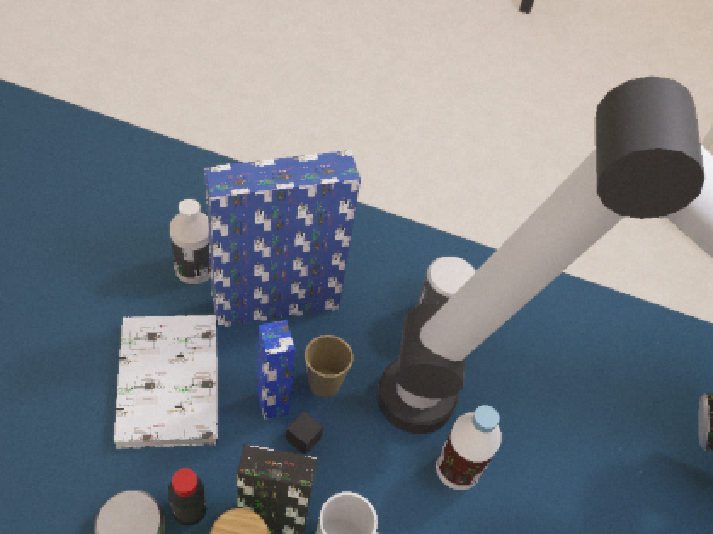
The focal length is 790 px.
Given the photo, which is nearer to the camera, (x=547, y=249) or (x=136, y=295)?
(x=547, y=249)

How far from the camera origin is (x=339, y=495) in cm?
94.5

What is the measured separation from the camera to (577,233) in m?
0.778

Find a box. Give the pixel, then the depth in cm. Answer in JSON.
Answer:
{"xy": [279, 235], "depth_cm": 104.1}

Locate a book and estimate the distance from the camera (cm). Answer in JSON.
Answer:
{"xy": [167, 381], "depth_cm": 108.9}

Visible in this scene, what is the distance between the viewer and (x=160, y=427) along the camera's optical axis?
1.046 meters

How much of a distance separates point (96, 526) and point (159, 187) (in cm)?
59.9

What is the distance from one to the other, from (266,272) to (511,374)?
1.300 feet

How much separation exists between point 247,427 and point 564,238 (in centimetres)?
52.4

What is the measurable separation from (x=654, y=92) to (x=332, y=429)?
614 mm

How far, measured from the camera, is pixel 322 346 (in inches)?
43.73

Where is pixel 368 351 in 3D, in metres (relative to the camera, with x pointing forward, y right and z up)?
(1.182, 0.017, -0.127)

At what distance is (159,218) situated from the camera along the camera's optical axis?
4.238 ft

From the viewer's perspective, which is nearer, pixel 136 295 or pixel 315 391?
pixel 315 391

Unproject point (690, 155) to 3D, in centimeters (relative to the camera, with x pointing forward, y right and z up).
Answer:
(67.0, 27.0, 9.0)

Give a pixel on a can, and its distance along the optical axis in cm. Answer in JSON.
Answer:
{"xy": [130, 526], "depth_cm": 94.6}

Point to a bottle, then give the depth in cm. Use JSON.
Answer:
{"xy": [468, 448], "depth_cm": 97.7}

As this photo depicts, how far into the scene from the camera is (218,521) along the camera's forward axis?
861 mm

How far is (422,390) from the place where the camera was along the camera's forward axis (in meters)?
1.027

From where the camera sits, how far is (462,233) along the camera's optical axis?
2542 millimetres

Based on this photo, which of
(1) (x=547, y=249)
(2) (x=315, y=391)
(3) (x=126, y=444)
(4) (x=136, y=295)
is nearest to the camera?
(1) (x=547, y=249)
